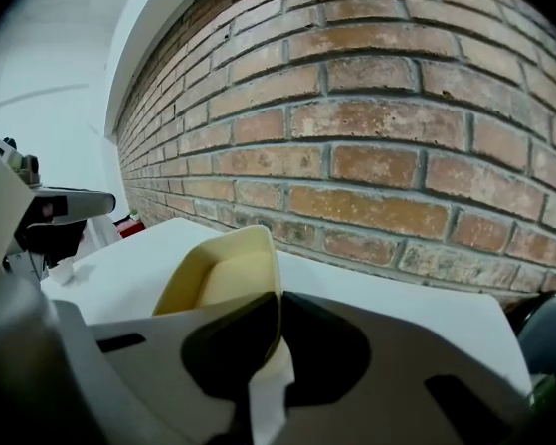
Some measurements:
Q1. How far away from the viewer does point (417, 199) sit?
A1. 14.3 centimeters

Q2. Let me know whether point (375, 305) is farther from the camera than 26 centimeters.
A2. no

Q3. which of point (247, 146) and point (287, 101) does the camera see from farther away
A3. point (247, 146)

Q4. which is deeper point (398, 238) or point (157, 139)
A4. point (157, 139)

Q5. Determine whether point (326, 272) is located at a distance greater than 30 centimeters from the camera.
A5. no

